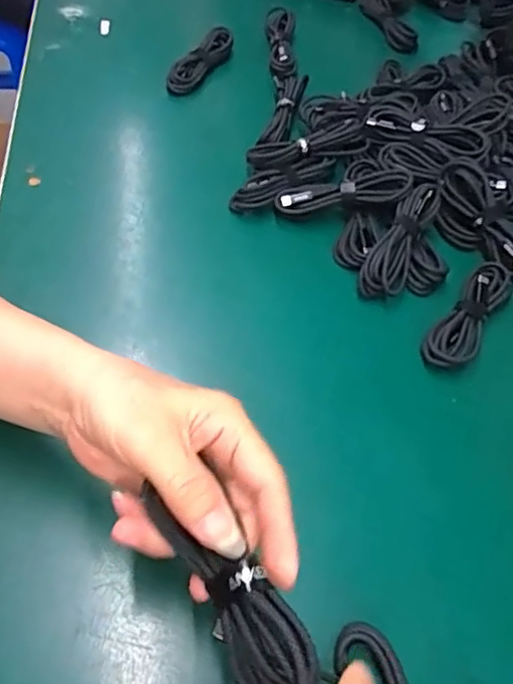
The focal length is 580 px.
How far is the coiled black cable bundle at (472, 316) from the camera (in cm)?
45.5
